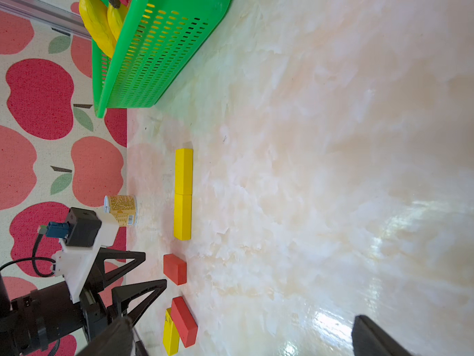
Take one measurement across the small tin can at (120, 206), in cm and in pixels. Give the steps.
Real size ≈ 7.2 cm
Edge pixels: (120, 195), (120, 226)
Apparent size = 226 - 195 = 31 px
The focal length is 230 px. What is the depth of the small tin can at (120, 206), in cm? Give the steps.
Distance = focal length · real size / apparent size = 230 · 7.2 / 31 = 53.4 cm
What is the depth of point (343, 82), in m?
0.15
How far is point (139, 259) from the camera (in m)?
0.33
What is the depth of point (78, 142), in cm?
65.4
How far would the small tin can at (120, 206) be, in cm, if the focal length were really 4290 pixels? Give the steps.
Distance = focal length · real size / apparent size = 4290 · 7.2 / 31 = 996.4 cm
